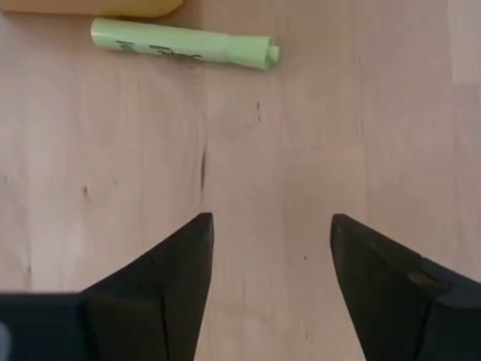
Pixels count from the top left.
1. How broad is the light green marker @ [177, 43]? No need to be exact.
about 17 mm
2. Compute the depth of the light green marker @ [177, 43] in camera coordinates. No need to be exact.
about 196 mm
